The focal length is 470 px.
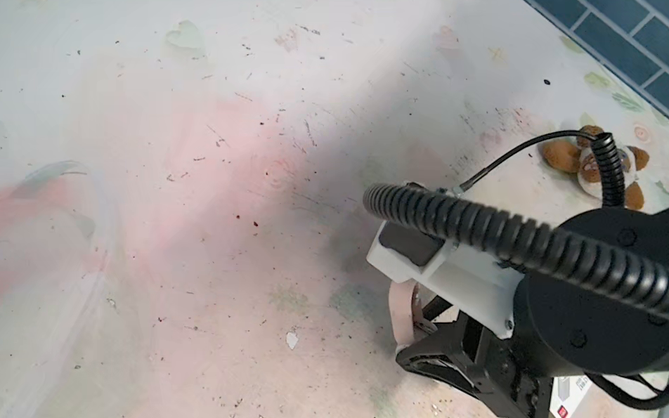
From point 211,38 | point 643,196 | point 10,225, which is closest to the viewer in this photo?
point 10,225

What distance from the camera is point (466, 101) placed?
0.541m

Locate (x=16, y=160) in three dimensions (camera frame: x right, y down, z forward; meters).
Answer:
(-0.247, -0.034, 0.359)

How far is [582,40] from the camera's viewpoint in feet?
2.361

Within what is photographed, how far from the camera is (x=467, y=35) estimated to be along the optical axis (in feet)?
1.943

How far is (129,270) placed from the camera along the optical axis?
0.347 metres

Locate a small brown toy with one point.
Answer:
(588,170)

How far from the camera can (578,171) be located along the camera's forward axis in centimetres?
52.1

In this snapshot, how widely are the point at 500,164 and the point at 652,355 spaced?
1.241 ft

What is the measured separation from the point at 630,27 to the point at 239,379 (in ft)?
2.192

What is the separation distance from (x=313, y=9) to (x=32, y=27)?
27.0 centimetres

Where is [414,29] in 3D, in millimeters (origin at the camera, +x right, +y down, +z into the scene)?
(89, -187, 568)

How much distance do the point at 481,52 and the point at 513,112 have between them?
0.269ft

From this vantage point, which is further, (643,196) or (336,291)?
(643,196)

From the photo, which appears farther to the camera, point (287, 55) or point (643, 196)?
point (643, 196)

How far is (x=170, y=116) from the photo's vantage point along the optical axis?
1.370 ft

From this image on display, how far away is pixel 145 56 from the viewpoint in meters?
0.438

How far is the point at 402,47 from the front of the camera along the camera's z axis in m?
0.548
